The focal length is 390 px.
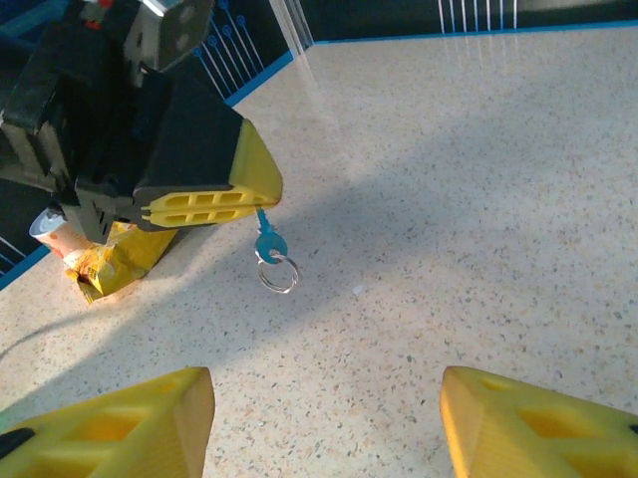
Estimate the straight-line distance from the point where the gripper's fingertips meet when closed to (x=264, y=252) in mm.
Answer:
103

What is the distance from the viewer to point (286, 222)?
1.312 feet

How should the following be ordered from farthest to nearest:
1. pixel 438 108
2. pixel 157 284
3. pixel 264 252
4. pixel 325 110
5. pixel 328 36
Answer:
pixel 328 36
pixel 325 110
pixel 438 108
pixel 157 284
pixel 264 252

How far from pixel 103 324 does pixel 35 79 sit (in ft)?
1.097

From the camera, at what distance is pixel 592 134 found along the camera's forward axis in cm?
32.9

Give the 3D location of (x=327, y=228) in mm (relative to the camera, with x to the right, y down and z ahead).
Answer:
(7, -14, 371)

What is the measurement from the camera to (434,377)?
240 mm

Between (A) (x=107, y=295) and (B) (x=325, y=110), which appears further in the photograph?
(B) (x=325, y=110)

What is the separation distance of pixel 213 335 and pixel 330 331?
0.349ft

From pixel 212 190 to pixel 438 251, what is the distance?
199 mm

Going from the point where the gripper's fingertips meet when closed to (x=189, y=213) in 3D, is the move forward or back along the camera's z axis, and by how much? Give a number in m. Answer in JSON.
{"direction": "forward", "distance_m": 0.087}

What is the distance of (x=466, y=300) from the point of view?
26.8 centimetres

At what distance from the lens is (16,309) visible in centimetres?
47.6

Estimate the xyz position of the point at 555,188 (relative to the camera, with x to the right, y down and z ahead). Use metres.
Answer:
(0.185, -0.043, 0.305)

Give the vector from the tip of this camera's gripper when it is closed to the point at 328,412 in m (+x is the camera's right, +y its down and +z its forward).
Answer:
(0.004, 0.074, 0.156)

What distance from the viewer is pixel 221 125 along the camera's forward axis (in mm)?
168

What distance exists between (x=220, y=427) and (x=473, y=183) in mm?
281

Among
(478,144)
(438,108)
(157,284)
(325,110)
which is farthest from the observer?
(325,110)

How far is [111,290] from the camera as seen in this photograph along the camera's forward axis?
0.388 metres

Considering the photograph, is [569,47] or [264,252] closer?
[264,252]

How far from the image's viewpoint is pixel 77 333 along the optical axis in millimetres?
401

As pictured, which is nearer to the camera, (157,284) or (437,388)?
(437,388)

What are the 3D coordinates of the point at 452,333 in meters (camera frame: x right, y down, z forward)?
(0.086, 0.059, 0.255)

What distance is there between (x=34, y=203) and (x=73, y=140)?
1.841 feet

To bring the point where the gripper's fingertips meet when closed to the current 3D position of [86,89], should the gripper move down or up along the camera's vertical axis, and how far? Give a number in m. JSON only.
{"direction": "up", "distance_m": 0.086}

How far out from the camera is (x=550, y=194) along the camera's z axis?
0.303 meters

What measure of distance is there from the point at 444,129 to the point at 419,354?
0.257 metres
